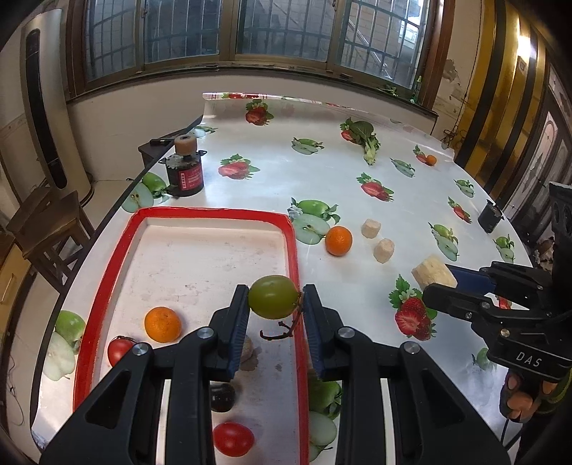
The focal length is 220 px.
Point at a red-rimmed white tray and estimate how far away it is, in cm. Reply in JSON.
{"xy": [179, 259], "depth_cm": 24.4}
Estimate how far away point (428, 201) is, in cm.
40.1
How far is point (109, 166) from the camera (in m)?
1.47
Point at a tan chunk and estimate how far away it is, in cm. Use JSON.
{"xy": [432, 270], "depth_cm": 12.8}
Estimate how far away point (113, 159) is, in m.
1.42
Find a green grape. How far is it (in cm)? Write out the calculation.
Position in the image: (272, 296)
Edges: (248, 297), (298, 297)
Apparent size = 298 - 248 = 50 px
True size ≈ 2.7 cm
Depth = focal length × true size / apparent size = 220 × 2.7 / 50 = 11.9 cm
